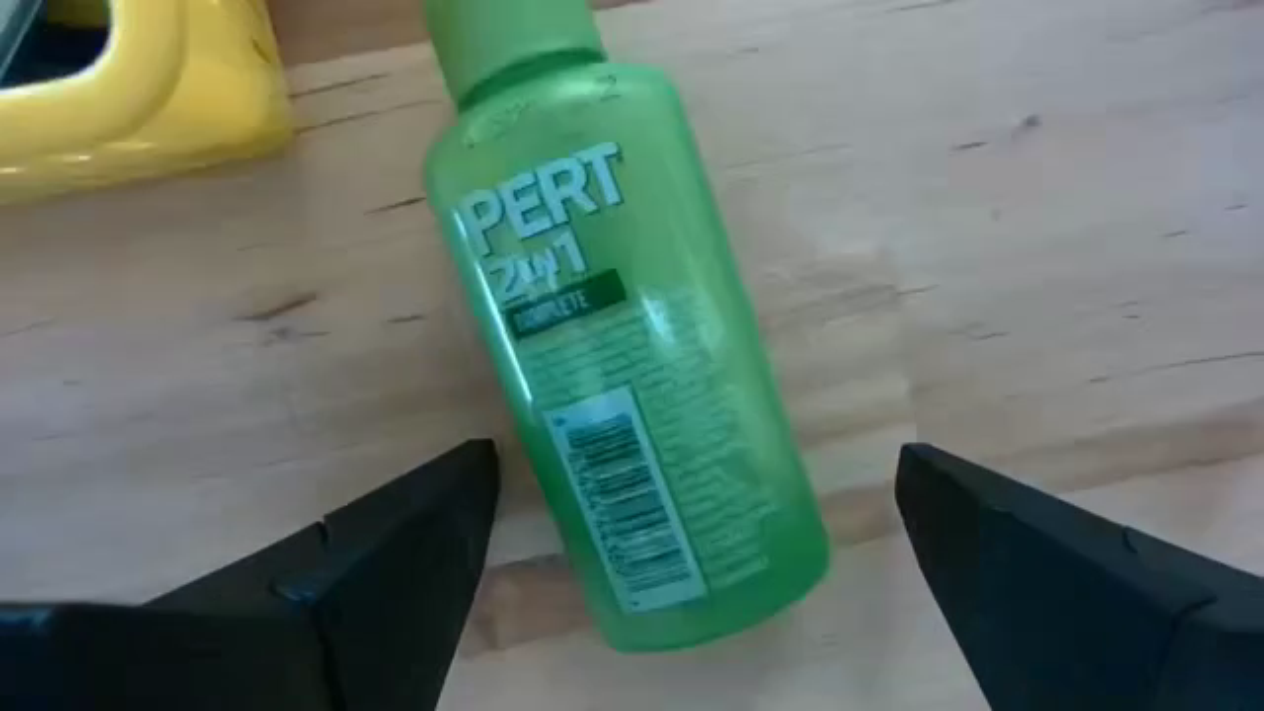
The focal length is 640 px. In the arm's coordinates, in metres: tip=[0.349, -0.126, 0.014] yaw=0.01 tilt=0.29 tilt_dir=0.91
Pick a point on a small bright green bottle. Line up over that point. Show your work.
Small bright green bottle: pixel (629, 376)
Going straight down, the gripper lands at: (694, 472)
Gap right in the image ≈ -0.014 m
Gap up in the image ≈ 0.019 m
Image right, in the arm's axes = (cos(yaw), sin(yaw)) = (cos(0.01), sin(0.01)) = (1.000, 0.010)
Image up, in the arm's axes = (-sin(yaw), cos(yaw)) = (-0.010, 1.000)
Move = gap right * image right + gap up * image up = -0.014 * (1.000, 0.010) + 0.019 * (-0.010, 1.000) = (-0.014, 0.019) m
Goal = tip + move = (0.349, -0.126) + (-0.014, 0.019) = (0.335, -0.107) m
Length of the move = sqrt((-0.014)^2 + 0.019^2) = 0.024 m
Lined up to begin with (within 0.02 m)? 0.024 >= 0.02, so no
